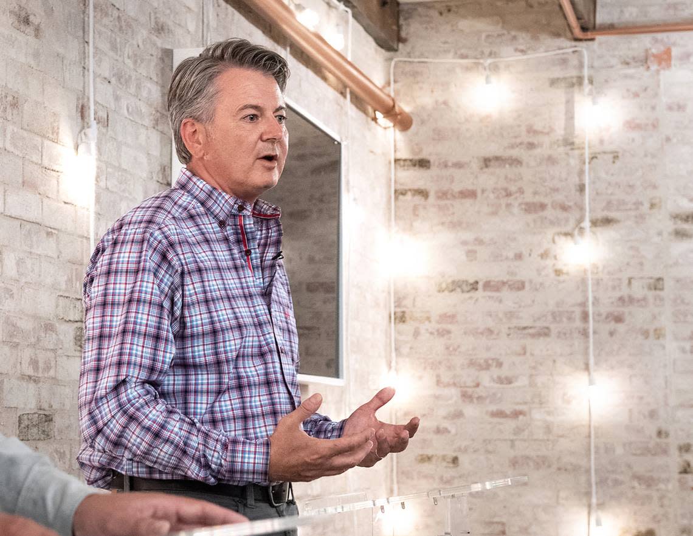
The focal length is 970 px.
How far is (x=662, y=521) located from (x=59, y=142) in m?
3.58

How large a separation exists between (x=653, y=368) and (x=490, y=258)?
997mm

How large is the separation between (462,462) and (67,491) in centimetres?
436

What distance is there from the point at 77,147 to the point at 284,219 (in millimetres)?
1158

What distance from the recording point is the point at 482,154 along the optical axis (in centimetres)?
521

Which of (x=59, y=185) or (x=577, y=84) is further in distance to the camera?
(x=577, y=84)

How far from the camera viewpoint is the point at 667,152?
5.01 metres

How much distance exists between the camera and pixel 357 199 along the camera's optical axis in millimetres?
4836

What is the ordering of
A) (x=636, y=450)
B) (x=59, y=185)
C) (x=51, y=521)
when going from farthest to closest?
(x=636, y=450)
(x=59, y=185)
(x=51, y=521)

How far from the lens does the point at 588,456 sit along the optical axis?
16.1ft

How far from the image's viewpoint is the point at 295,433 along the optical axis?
1.62m

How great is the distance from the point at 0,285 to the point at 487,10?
12.2 ft

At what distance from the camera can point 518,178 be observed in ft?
16.9

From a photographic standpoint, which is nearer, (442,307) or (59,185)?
(59,185)

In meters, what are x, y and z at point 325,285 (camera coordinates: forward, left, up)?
(4.04, 0.09, -0.07)

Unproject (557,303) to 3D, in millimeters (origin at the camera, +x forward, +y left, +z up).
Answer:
(5035, -1100, -185)

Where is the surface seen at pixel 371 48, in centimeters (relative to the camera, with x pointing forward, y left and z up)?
(518, -14, 118)

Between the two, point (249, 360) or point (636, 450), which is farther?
point (636, 450)

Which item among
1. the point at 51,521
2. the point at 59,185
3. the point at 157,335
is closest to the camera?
the point at 51,521

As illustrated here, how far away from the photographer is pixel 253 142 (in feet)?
6.67

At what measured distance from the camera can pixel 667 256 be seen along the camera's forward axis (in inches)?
194

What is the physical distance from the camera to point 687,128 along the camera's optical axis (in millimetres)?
5004

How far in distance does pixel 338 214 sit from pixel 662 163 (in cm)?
188
